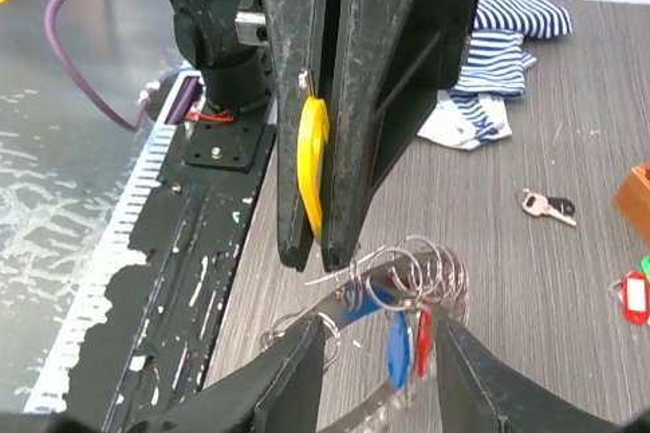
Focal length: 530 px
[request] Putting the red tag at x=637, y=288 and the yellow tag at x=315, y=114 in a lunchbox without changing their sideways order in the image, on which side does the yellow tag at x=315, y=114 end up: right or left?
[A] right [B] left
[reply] [B] left
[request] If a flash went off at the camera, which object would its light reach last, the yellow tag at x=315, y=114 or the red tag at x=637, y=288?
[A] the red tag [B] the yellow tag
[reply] [A] the red tag
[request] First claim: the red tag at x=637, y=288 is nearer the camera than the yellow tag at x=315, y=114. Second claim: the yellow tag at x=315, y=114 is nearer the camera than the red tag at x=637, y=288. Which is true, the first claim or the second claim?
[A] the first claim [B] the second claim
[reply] [B] the second claim
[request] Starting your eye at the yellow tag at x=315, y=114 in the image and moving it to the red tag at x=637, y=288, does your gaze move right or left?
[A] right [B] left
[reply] [A] right
